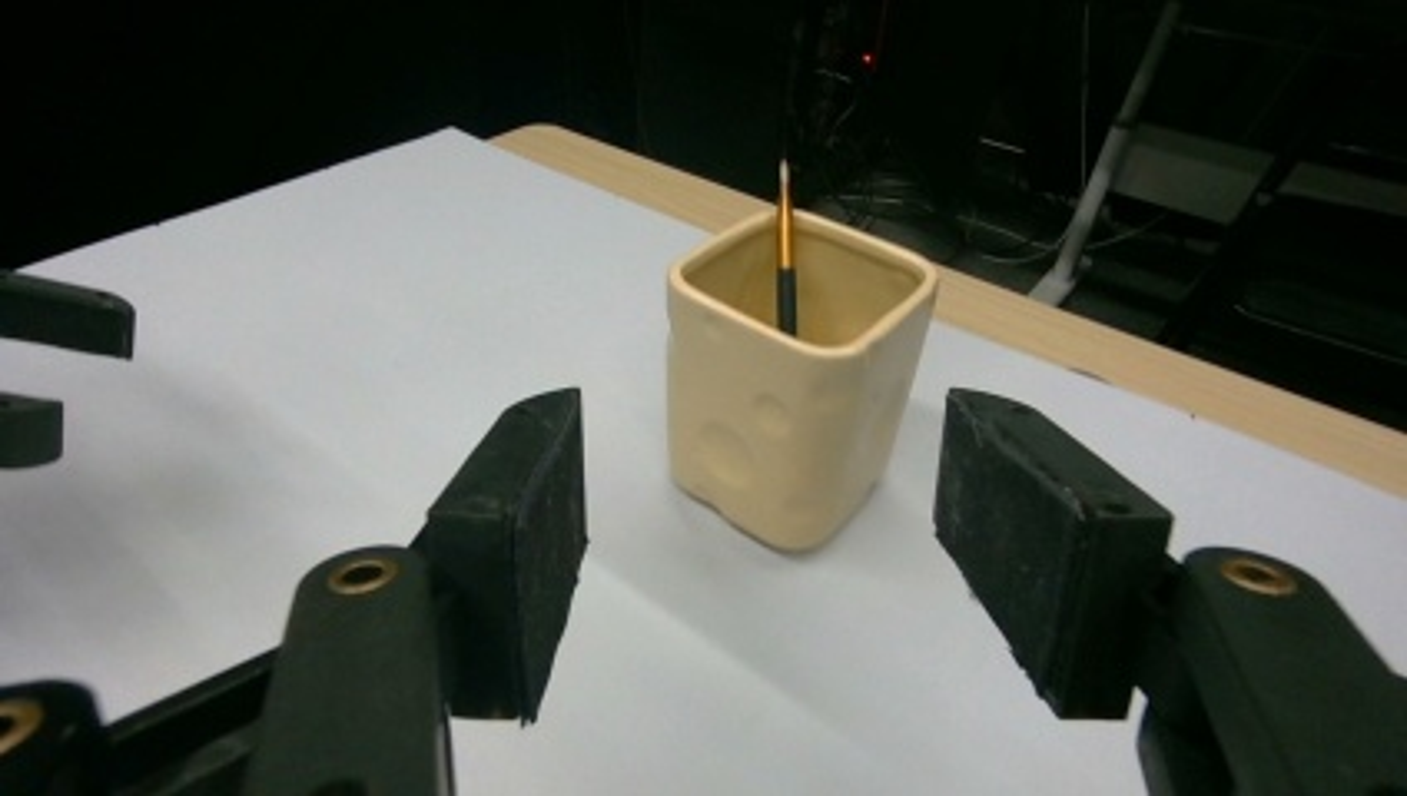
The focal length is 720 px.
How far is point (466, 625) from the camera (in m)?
0.072
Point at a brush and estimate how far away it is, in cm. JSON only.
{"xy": [788, 250], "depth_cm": 29.3}
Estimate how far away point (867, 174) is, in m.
1.990
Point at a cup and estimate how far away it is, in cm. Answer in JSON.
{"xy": [801, 396], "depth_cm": 23.8}
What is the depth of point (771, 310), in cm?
32.5
